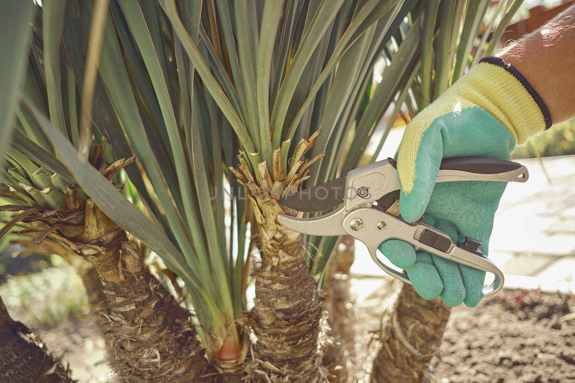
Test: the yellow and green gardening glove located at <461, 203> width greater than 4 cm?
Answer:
yes
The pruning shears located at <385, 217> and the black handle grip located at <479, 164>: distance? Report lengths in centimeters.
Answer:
approx. 8.0 cm
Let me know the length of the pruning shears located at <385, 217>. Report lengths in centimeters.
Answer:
approx. 19.4 cm
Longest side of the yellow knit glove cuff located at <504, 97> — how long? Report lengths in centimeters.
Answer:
approx. 7.7 cm
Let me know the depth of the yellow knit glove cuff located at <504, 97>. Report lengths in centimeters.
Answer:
approx. 35.9 cm
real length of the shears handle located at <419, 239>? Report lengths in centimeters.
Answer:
approx. 13.3 cm
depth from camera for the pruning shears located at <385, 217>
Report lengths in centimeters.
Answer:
approx. 36.0 cm
